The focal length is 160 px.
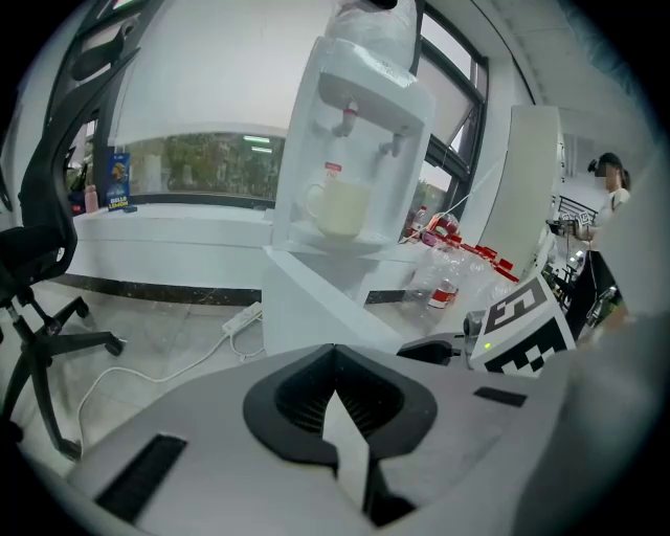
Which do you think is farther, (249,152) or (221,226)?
(249,152)

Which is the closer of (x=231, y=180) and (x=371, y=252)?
(x=371, y=252)

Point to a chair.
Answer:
[43,261]

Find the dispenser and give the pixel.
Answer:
[366,115]

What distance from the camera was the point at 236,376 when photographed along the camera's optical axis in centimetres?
6.2

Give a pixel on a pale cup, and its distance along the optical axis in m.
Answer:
(338, 208), 0.247 m

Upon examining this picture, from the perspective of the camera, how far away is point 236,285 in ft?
1.948

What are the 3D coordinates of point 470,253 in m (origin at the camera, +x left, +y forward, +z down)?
(-0.732, 0.694, -0.077)

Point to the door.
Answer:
[314, 303]

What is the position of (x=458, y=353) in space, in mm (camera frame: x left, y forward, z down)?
(-128, 127, 88)

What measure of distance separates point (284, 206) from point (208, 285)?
1.782ft

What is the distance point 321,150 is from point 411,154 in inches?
8.08

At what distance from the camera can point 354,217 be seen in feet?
0.845

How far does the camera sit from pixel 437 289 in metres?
0.702

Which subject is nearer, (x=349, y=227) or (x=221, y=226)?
(x=349, y=227)

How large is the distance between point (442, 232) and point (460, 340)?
1082mm

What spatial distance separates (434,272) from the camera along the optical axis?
756mm

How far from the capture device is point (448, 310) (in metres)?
0.792

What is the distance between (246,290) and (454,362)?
699 millimetres

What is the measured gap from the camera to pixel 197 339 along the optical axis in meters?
0.437

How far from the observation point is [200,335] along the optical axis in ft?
1.495
